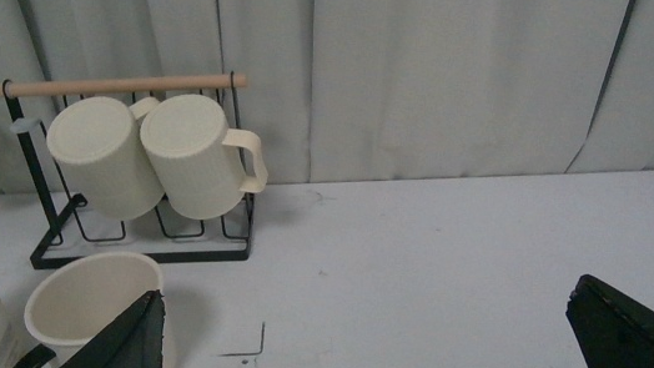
> How wide is the cup at <190, 144>, for grasping purposes? Give it in inches. Tell me briefly.
Something like 3.5 in.
> Need depth of the cup at <190, 144> from the camera. Give it in inches. Tell me briefly.
Estimated at 16.3 in.
